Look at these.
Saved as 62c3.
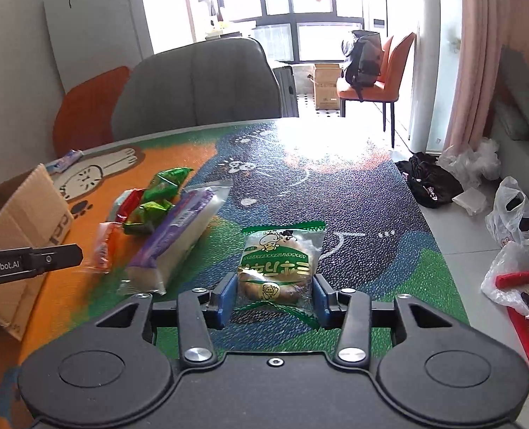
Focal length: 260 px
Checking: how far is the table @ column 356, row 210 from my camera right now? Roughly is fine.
26 cm
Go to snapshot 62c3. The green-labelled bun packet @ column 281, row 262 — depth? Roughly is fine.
14 cm
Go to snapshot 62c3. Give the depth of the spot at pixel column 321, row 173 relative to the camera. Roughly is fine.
31 cm
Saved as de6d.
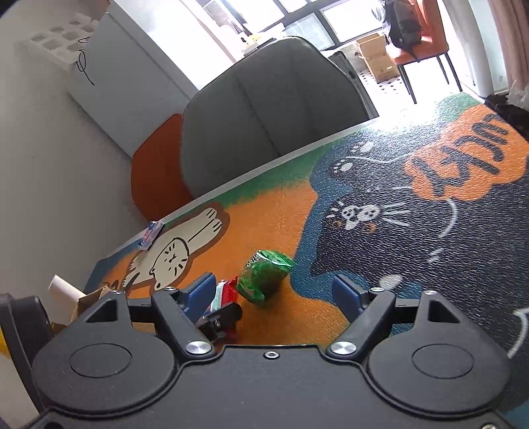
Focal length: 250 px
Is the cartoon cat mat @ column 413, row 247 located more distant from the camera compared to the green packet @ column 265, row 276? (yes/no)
No
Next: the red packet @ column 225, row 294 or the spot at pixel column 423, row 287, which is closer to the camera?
The spot at pixel column 423, row 287
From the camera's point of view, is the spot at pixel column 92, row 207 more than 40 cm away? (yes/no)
Yes
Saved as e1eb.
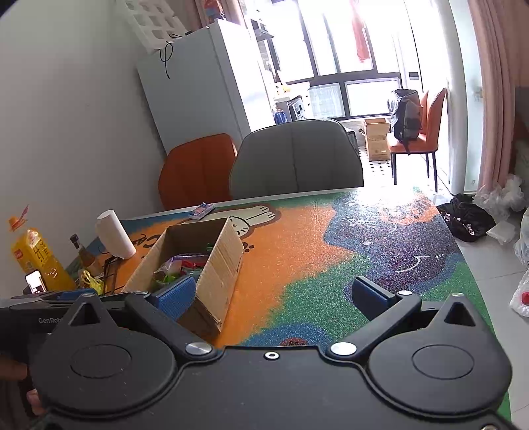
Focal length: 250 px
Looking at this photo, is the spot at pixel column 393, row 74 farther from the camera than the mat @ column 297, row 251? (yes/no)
Yes
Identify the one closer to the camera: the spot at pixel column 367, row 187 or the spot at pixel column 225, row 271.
The spot at pixel column 225, row 271
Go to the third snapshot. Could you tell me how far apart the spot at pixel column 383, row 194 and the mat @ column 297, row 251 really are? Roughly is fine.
29 cm
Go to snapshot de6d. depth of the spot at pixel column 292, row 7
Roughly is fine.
201 cm
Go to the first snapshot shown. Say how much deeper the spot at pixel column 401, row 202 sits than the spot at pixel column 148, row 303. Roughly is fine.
17 cm
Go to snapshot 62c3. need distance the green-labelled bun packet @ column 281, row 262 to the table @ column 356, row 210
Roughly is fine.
15 cm
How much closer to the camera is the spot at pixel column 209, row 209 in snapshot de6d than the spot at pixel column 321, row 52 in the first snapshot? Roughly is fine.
219 cm
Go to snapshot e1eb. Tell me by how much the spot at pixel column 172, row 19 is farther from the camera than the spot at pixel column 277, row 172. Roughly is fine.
21 cm
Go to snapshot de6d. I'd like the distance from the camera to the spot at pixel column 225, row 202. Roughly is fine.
41 cm
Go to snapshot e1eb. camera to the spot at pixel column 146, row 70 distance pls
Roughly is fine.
100 cm
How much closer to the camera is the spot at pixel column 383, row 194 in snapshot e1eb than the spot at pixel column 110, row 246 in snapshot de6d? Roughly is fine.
30 cm
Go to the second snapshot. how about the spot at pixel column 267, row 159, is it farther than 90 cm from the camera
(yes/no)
No
